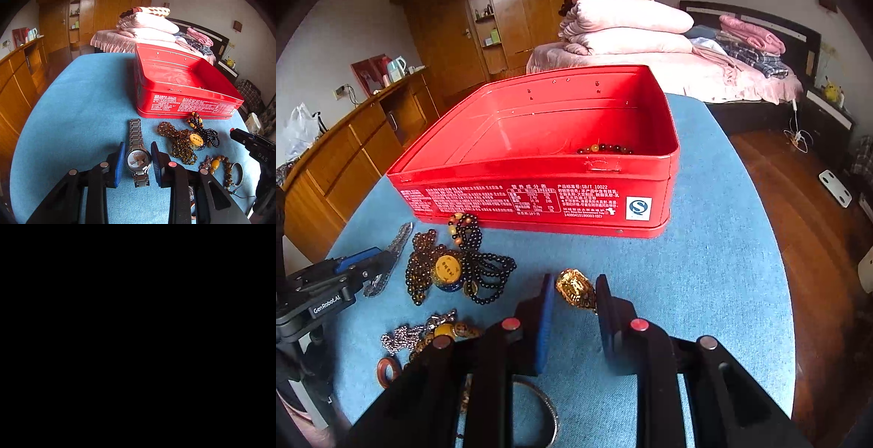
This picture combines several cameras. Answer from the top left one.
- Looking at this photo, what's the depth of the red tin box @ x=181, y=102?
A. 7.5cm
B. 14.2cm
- B
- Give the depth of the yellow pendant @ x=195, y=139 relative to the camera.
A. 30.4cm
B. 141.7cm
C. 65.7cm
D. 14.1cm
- D
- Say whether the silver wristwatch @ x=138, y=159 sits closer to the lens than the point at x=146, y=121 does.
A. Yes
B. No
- A
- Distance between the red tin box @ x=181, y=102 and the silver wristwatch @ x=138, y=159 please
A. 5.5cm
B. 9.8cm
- B
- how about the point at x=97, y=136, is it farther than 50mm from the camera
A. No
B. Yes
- B
